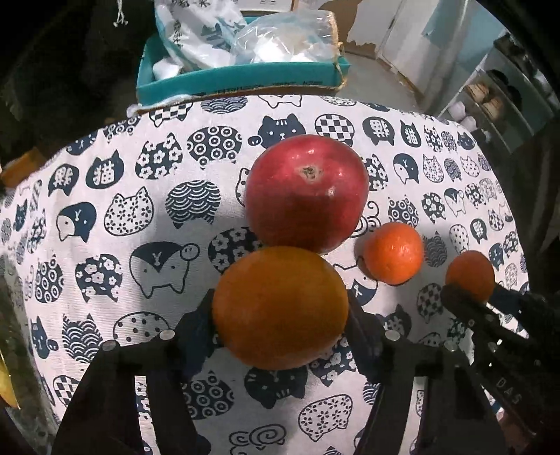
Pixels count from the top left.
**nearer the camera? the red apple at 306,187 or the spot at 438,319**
the red apple at 306,187

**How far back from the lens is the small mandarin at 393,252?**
~12.3 cm

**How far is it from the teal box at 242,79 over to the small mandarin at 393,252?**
~29.7 cm

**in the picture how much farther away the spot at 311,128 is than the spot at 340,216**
~6.5 cm

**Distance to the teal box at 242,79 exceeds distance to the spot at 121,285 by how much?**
~13.6 cm

